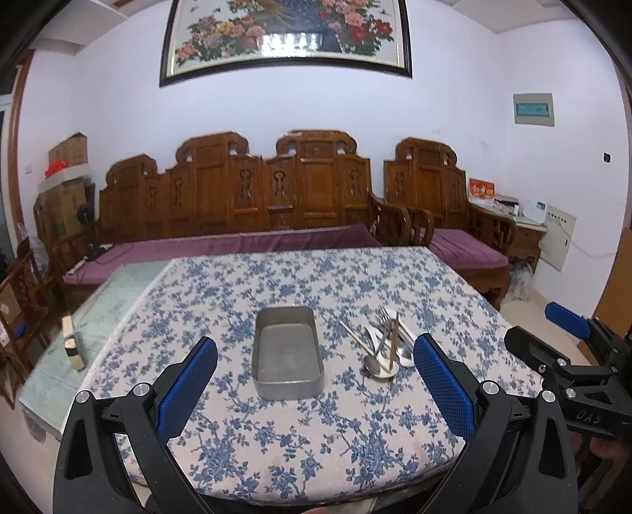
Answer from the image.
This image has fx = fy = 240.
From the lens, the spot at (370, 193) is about 1.5 meters away.
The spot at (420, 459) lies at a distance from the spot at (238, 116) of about 1.8 meters.
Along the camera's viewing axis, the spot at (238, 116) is 1.3 meters out.
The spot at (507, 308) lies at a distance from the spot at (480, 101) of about 1.7 meters.
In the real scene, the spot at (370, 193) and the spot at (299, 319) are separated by 1.2 meters, point to point.
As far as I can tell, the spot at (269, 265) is 0.8 meters from the camera.
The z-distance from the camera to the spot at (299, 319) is 0.5 meters.
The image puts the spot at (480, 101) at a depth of 1.3 meters.
